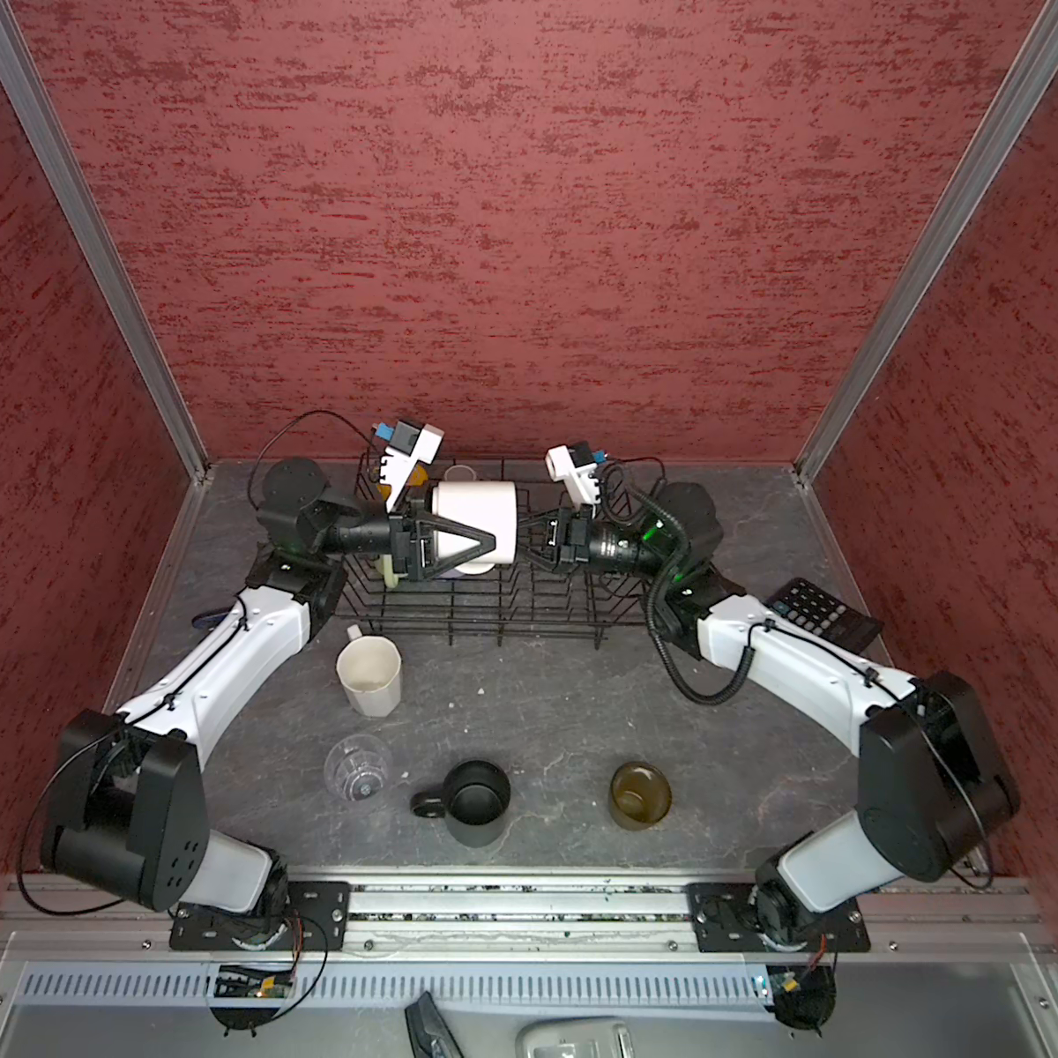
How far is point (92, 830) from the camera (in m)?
0.44
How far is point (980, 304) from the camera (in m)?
0.87
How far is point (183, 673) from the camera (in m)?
0.49
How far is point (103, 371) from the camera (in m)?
0.97
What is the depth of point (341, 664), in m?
0.85
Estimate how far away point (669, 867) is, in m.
0.80
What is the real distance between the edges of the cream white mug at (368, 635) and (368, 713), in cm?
10.4
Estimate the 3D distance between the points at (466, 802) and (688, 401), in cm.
78.2
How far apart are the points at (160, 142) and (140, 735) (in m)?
0.77
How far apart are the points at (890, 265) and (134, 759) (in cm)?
115.8
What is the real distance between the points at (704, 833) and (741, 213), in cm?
84.4
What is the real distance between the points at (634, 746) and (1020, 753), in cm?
46.7
